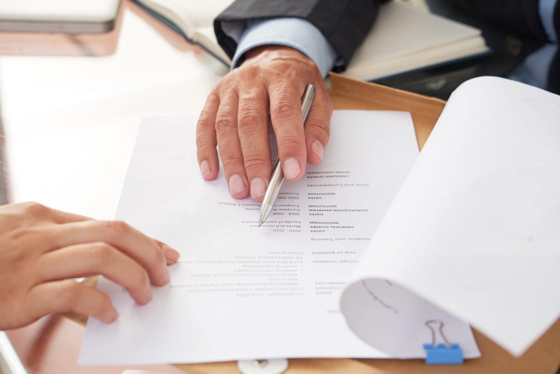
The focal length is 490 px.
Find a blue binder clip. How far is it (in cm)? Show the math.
Position in the image: (442, 349)
Endpoints: (425, 322), (451, 363)
Apparent size = √((451 - 425)² + (363 - 322)²) = 49 px
Physical size ≈ 2.9 cm
Distance = focal length · physical size / apparent size = 490 · 2.9 / 49 = 29.0 cm
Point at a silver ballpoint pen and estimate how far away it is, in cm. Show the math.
Position in the image: (278, 167)
Endpoints: (259, 224), (312, 84)
Apparent size = √((312 - 259)² + (224 - 84)²) = 150 px
Physical size ≈ 12.1 cm
Distance = focal length · physical size / apparent size = 490 · 12.1 / 150 = 39.5 cm
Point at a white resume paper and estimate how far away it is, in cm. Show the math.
Position in the image: (250, 258)
Endpoints: (82, 348), (418, 152)
Apparent size = √((418 - 82)² + (348 - 152)²) = 389 px
Physical size ≈ 28.7 cm
Distance = focal length · physical size / apparent size = 490 · 28.7 / 389 = 36.2 cm
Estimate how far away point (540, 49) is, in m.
0.595
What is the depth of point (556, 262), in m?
0.275
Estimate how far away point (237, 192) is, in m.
0.395
